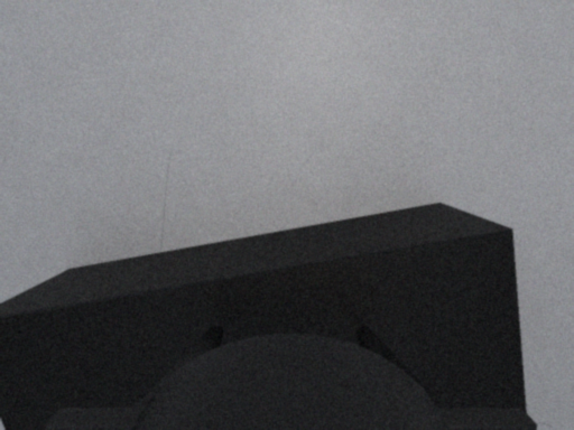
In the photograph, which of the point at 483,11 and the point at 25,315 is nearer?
the point at 25,315

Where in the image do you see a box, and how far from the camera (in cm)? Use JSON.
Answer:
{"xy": [271, 286], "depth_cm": 13.8}

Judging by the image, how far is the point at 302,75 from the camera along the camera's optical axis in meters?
0.19

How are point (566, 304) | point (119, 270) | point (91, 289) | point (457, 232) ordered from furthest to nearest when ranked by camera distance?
point (566, 304), point (119, 270), point (91, 289), point (457, 232)

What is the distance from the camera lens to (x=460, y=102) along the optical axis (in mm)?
188

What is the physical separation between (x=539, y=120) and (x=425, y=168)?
6.7 centimetres

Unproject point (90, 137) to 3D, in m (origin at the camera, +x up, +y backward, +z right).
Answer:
(0.046, -0.200, -0.117)

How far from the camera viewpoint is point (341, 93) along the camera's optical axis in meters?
0.19

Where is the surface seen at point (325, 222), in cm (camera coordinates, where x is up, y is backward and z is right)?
(-0.4, -20.4, 2.3)

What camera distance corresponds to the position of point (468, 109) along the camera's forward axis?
0.19 metres

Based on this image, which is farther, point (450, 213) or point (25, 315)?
point (450, 213)

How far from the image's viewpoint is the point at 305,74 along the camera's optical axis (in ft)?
0.62

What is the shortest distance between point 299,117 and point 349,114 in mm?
28

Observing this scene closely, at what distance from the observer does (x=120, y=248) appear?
8.37 inches

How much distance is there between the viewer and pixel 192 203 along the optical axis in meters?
0.20

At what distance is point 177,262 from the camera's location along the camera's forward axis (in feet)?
0.58

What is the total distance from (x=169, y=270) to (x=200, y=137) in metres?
0.08

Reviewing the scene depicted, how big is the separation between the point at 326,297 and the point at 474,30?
0.16 meters
